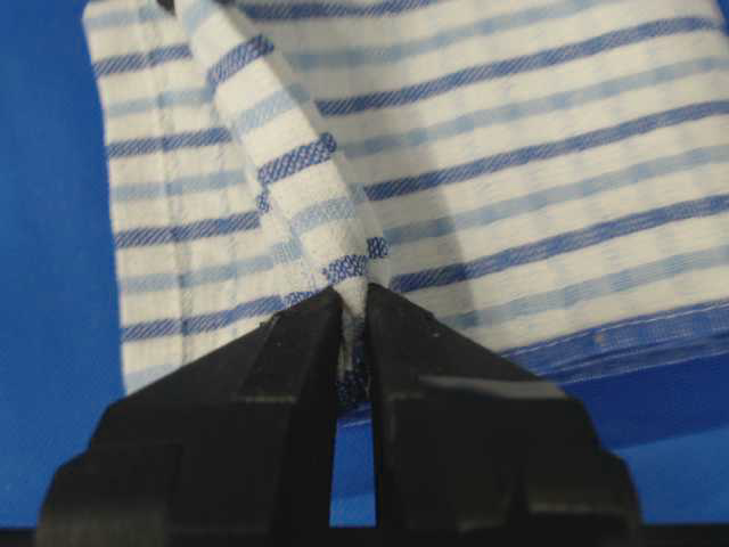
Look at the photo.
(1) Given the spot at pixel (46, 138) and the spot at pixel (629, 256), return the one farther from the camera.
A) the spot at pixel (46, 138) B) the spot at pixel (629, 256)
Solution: A
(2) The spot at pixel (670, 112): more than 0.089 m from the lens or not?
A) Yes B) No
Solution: A
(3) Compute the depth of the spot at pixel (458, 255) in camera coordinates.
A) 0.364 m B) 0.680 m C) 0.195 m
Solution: C
